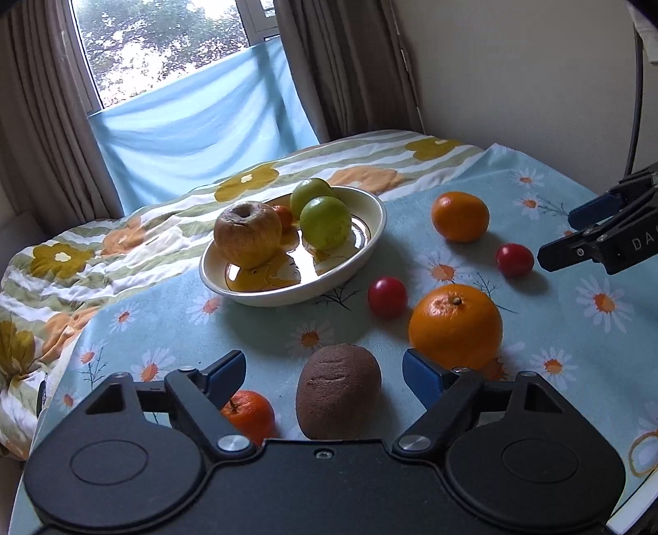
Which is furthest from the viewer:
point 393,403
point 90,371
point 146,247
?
point 146,247

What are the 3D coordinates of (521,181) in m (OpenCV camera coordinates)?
(0.276, -0.144, 0.346)

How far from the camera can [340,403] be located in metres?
0.145

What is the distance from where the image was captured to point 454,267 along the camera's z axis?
0.257 metres

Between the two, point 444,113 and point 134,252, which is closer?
point 134,252

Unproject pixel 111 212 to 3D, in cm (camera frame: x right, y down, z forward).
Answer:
(-116.5, -39.5, 135.5)

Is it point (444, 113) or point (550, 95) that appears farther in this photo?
point (444, 113)

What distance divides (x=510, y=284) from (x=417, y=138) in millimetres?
1076

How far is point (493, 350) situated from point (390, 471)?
140mm

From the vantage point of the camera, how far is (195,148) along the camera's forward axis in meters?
1.384

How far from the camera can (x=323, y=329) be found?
243 mm

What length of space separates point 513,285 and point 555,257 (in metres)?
0.066

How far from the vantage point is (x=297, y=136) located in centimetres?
151.0

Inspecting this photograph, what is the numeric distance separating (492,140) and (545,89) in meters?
0.365

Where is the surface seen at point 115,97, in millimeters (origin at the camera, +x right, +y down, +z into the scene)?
(-1103, -989, 1107)

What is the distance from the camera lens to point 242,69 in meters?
1.222

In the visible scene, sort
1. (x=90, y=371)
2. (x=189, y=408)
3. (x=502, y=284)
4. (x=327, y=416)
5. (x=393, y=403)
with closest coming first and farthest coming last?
(x=189, y=408) → (x=327, y=416) → (x=393, y=403) → (x=502, y=284) → (x=90, y=371)

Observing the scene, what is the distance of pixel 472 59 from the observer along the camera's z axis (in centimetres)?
78.8

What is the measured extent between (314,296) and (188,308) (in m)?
0.152

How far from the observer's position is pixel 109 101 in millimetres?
1104

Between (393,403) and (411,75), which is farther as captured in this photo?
(411,75)

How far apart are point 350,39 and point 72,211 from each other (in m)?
1.626

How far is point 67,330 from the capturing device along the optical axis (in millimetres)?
685
